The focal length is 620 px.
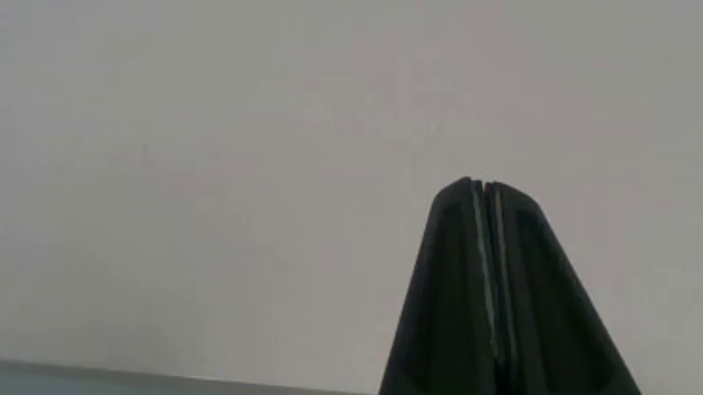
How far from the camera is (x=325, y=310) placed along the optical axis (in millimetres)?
333

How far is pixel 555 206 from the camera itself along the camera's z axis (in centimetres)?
35.9

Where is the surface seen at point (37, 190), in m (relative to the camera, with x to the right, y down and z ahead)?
(-0.179, -0.003, 0.387)

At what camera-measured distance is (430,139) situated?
39.5 centimetres

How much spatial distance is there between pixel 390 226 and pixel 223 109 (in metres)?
0.14

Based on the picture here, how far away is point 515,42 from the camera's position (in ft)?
1.45

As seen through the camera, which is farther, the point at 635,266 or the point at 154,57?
the point at 154,57

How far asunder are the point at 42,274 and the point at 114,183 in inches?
2.54

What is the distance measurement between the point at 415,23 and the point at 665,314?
0.879ft

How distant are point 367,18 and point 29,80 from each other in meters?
0.23

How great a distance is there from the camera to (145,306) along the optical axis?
1.118ft

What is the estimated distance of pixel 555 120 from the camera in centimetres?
39.8

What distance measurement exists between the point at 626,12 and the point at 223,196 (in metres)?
0.33

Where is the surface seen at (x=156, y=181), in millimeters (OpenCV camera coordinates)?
(-113, -9, 387)

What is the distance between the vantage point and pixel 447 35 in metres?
0.45

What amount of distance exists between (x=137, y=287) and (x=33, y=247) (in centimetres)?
6.5

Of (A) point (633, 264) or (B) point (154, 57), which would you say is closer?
(A) point (633, 264)

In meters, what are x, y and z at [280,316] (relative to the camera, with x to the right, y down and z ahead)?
(-0.036, 0.062, 0.332)

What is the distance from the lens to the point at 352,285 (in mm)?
339

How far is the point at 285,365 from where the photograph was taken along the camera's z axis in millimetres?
318

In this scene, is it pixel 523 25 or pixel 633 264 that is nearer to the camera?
pixel 633 264
